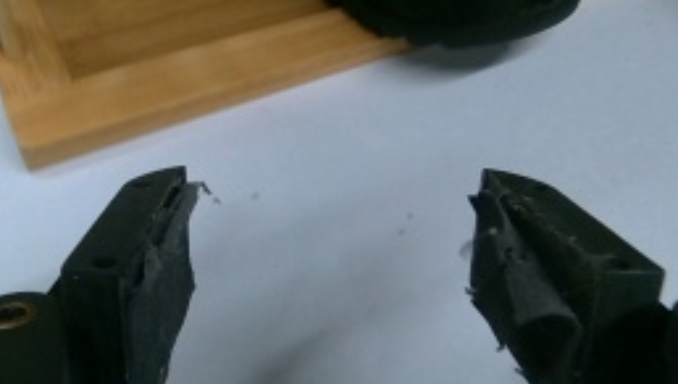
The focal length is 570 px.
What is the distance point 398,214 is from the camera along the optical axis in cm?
16.8

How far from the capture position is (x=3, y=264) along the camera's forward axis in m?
0.14

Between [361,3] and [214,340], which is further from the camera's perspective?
[361,3]

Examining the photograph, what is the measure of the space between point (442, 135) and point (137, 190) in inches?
4.79

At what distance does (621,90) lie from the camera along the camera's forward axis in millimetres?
218

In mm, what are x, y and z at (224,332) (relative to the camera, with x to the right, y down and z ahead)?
(-28, 34, 138)

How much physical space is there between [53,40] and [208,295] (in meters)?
0.10

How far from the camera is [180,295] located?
0.295 feet

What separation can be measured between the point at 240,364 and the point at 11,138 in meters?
0.10

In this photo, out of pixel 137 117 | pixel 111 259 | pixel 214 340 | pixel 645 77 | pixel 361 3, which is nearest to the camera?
pixel 111 259

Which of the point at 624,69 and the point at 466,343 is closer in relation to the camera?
the point at 466,343

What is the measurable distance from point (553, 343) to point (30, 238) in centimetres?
12.6

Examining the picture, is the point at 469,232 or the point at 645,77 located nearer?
the point at 469,232

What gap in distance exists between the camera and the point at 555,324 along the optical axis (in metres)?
0.08

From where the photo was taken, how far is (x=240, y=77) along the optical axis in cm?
17.6

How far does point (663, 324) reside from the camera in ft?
0.24

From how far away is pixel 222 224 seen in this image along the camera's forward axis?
0.15m

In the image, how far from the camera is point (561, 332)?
0.08 m

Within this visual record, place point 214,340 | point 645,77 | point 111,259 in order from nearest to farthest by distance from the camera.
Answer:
point 111,259
point 214,340
point 645,77

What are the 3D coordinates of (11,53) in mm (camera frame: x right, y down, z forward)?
(-99, -42, 163)

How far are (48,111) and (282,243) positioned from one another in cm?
7.7

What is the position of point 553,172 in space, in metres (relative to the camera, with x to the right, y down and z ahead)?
(0.067, -0.006, 0.188)

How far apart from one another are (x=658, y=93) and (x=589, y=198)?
66 millimetres
